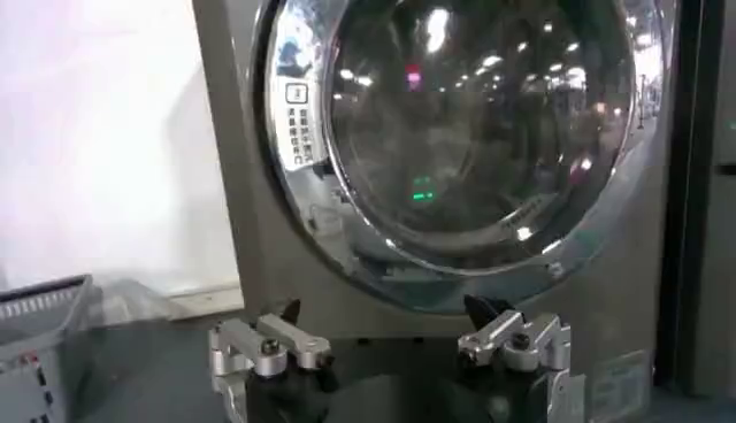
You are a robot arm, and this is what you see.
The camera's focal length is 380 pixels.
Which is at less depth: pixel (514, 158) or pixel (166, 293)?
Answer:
pixel (514, 158)
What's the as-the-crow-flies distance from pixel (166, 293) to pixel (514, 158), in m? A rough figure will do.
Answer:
1.22
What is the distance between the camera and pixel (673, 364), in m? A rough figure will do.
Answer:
0.72
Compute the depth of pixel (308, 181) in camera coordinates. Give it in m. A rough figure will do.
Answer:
0.48
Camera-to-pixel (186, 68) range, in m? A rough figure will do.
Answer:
1.19
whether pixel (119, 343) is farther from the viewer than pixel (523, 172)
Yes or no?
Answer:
Yes
